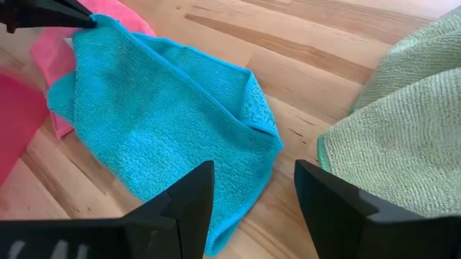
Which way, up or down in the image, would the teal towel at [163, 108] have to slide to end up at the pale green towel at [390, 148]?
down
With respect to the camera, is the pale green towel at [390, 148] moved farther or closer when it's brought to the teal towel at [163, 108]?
farther
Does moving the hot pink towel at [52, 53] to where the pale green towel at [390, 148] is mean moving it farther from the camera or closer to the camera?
closer
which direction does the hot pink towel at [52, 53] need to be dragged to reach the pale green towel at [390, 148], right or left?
right
